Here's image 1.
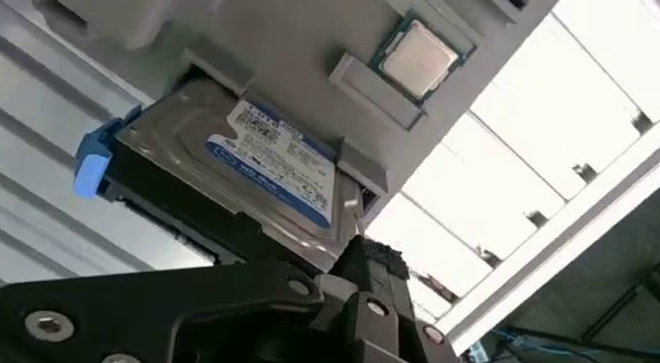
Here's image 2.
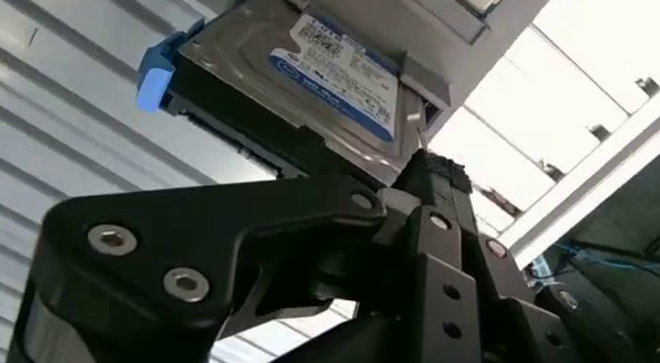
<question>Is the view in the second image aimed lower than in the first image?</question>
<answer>yes</answer>
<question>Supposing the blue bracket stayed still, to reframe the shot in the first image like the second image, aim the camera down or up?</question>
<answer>down</answer>
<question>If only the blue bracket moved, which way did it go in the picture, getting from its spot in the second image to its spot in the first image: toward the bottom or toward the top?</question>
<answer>toward the bottom</answer>
